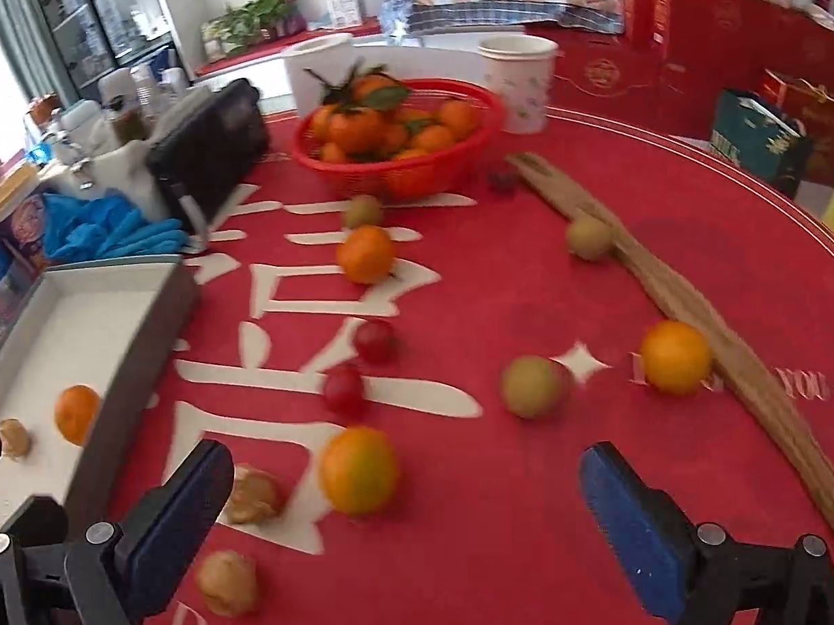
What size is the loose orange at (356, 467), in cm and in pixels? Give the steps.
Actual span ≈ 3.5 cm
Endpoints: (338, 434), (381, 511)
Span in the image = √((381 - 338)² + (511 - 434)²) = 88 px
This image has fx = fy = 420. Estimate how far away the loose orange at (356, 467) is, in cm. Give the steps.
Distance from the camera = focal length · actual span / span in the image = 420 · 3.5 / 88 = 16.7 cm
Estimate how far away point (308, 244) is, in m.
0.294
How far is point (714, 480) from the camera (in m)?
0.145
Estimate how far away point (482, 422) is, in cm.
18.9
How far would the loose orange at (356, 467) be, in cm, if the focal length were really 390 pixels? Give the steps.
Distance from the camera = focal length · actual span / span in the image = 390 · 3.5 / 88 = 15.5 cm
